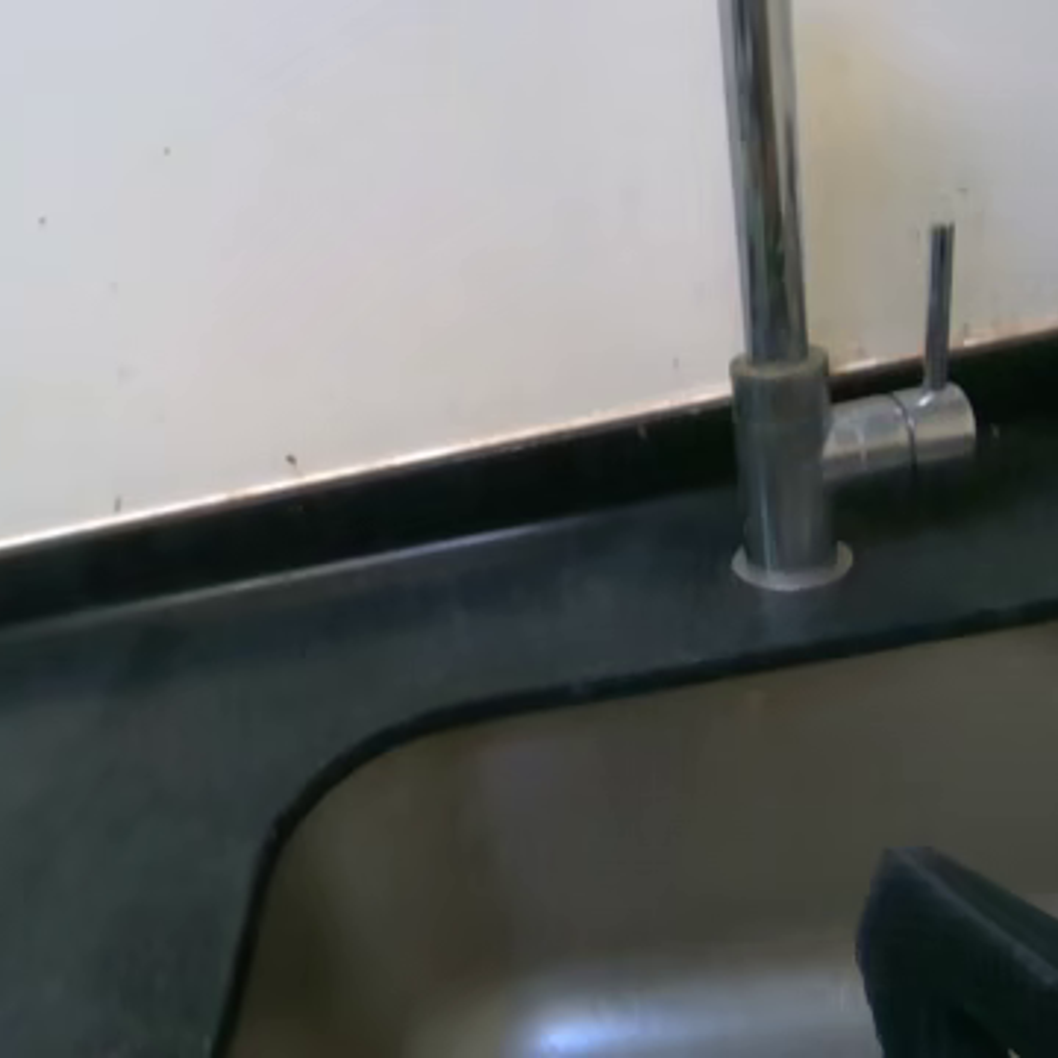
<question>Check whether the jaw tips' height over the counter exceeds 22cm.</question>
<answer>No.</answer>
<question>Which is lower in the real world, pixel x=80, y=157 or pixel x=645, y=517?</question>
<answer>Pixel x=645, y=517.</answer>
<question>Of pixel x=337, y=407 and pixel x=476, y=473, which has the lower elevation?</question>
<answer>Pixel x=476, y=473.</answer>
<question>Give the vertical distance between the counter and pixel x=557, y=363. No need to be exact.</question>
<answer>8cm.</answer>
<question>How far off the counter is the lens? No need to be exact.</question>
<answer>24cm.</answer>
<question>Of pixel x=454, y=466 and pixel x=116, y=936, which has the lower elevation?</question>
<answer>Pixel x=116, y=936.</answer>
